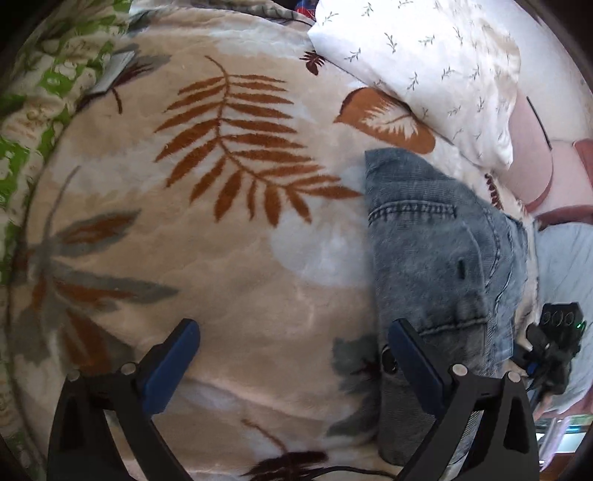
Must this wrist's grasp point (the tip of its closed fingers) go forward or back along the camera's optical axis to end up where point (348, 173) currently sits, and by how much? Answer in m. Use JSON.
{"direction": "forward", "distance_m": 0.035}

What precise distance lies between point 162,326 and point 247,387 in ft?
0.186

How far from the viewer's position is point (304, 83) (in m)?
0.176

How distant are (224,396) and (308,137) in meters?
0.186

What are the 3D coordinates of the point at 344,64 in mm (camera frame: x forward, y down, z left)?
(201, -231, -63)

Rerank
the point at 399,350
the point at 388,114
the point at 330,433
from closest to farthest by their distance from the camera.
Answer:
the point at 399,350 < the point at 330,433 < the point at 388,114

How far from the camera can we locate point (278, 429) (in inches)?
4.25

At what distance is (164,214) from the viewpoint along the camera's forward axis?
114 mm

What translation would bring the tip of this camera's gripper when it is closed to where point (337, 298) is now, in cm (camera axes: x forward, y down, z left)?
(1.0, -0.6, -2.9)

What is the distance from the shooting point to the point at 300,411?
0.380 feet

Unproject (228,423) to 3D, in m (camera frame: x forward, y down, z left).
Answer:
(0.099, 0.097, 0.037)

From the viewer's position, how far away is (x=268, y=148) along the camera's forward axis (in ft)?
0.481

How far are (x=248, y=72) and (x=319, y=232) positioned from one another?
0.540 feet

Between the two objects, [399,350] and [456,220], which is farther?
[456,220]

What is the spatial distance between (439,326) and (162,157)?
0.198 metres

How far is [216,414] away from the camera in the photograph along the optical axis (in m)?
0.098

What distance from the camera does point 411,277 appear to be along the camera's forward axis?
0.405 ft

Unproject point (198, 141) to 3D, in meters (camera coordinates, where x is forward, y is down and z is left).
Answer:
(0.130, -0.075, 0.063)

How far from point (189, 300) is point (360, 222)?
12.4 centimetres

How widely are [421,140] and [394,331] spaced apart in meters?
0.246

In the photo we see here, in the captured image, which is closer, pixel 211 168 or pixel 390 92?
pixel 211 168

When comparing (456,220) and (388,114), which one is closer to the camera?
(456,220)

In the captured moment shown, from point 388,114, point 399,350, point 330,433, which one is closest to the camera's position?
point 399,350

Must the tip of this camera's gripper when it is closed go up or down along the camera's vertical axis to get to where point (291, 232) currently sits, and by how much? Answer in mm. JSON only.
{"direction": "up", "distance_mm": 48}

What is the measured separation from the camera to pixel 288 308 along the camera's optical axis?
0.420ft

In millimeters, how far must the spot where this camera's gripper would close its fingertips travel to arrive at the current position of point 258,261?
36

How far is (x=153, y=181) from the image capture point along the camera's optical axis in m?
0.115
